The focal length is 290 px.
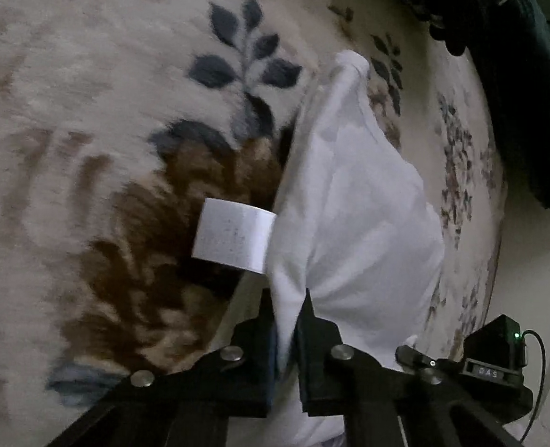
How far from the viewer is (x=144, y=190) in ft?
0.348

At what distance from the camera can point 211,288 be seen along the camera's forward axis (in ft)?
0.421

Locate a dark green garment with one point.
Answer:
[530, 56]

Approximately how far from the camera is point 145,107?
103 millimetres

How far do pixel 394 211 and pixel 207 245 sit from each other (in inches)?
5.20

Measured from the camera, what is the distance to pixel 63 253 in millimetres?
86

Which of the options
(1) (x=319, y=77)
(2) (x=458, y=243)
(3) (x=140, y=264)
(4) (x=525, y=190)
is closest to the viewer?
(3) (x=140, y=264)

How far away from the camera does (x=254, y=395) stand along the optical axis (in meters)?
0.067

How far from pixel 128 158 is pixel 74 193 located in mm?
26

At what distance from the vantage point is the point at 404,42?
0.822 feet

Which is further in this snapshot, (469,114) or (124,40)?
(469,114)

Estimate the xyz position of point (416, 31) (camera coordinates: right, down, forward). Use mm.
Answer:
(178, -243, 274)

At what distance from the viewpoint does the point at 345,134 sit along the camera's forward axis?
0.158 meters

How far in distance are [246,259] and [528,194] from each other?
1.215 meters

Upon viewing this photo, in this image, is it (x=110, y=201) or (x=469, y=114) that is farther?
(x=469, y=114)

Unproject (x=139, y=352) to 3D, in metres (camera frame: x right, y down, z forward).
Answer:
(-0.059, 0.055, 0.106)

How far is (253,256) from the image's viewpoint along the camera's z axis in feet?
0.369

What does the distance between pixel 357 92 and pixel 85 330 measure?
7.47 inches
